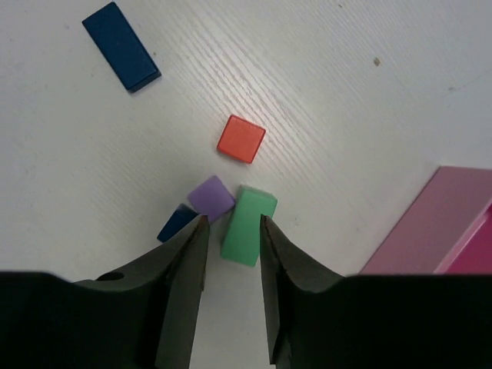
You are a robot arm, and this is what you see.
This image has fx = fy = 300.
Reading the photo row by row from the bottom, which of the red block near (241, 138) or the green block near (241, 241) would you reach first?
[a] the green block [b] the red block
[a]
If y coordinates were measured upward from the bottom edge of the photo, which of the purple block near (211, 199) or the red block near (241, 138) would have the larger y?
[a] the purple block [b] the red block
[b]
